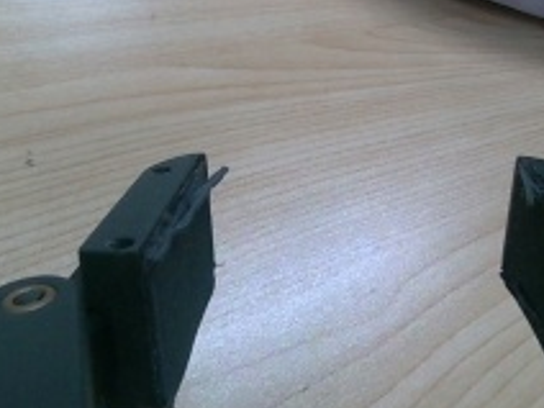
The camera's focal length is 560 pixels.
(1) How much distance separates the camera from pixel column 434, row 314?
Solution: 173 mm
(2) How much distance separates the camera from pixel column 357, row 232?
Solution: 184 mm
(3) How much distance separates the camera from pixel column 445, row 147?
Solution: 216 mm
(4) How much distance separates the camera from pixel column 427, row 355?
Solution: 164 mm
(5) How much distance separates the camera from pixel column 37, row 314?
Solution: 73 mm
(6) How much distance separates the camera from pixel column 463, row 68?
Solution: 248 mm
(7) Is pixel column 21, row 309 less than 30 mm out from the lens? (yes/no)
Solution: No
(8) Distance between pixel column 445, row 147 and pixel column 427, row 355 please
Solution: 88 mm
